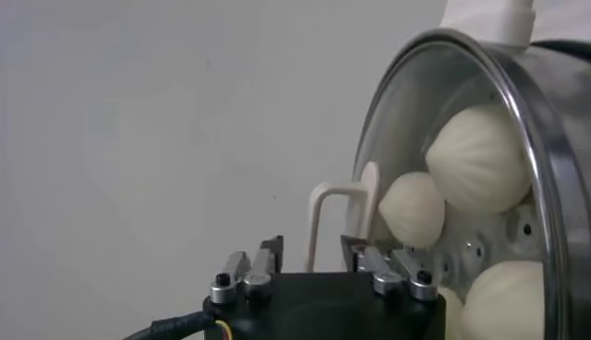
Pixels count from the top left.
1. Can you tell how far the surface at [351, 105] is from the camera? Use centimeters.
It's about 53.3 centimeters away.
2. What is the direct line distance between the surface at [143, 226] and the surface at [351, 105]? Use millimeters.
About 450 millimeters apart.
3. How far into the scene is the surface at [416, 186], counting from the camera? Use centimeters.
Estimated at 28.9 centimeters.
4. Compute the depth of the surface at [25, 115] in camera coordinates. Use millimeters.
Close to 533 millimeters.
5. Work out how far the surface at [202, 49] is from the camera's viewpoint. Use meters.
About 0.510 meters from the camera.
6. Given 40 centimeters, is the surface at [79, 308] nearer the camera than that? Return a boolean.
false
